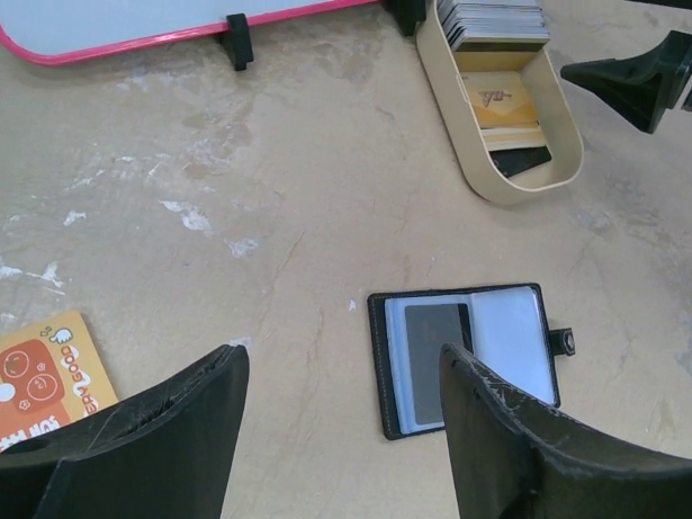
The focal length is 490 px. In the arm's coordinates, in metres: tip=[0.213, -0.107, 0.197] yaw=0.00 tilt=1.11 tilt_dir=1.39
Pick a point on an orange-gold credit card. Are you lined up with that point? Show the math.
Orange-gold credit card: pixel (17, 387)
Where the gripper would land, going straight down: (259, 377)
Gap right in the picture ≈ -0.134 m
Gap up in the picture ≈ -0.008 m
Picture right, in the arm's axes = (cos(yaw), sin(yaw)) = (cos(0.00), sin(0.00)) = (1.000, 0.000)
Picture up, in the arm's axes = (-sin(yaw), cos(yaw)) = (0.000, 1.000)
Move = gap right * picture right + gap up * picture up = -0.134 * (1.000, 0.000) + (-0.008) * (0.000, 1.000) = (-0.134, -0.008) m
Target = tip + move = (0.213, -0.107) + (-0.134, -0.008) = (0.079, -0.115) m
Distance to move = sqrt((-0.134)^2 + (-0.008)^2) = 0.134 m
Lined up (within 0.02 m)? 0.134 >= 0.02, so no
